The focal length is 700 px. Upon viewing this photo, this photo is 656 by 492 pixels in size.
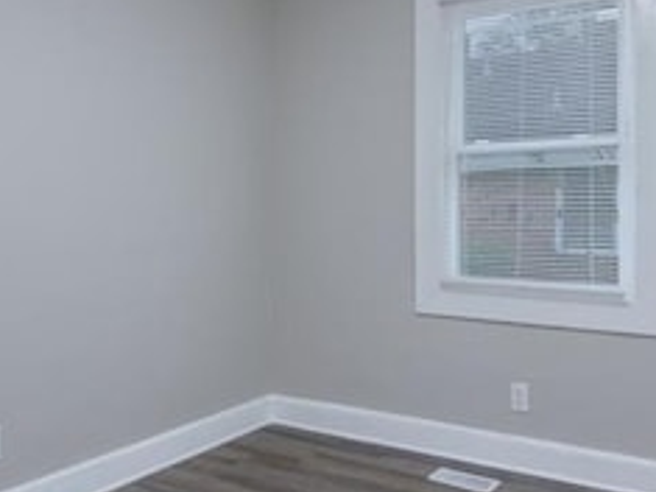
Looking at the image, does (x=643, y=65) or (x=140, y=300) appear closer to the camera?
(x=643, y=65)

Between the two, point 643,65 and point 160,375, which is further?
point 160,375

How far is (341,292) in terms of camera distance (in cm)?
370

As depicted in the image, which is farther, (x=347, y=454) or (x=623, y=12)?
(x=347, y=454)

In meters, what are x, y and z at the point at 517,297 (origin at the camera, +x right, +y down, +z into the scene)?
(0.88, 0.23, 3.15)

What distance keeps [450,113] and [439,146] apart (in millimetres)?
172

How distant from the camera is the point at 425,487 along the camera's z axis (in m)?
3.01

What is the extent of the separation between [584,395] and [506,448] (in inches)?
17.8

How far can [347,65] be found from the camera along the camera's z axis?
11.9ft

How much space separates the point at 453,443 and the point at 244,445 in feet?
3.46

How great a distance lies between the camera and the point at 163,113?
3.32 meters

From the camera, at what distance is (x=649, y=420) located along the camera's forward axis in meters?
2.81

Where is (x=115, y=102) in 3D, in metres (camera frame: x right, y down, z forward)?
(-0.90, -0.63, 3.10)

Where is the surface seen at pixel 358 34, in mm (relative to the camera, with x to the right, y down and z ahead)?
(177, -1096, 3585)

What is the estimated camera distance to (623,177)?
2839 mm

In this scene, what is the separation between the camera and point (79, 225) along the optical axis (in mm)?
2991

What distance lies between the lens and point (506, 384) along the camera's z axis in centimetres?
317

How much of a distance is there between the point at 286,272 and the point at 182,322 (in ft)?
2.26

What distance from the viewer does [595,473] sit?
9.63 ft

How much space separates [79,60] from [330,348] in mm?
1854

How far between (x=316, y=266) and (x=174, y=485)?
50.6 inches
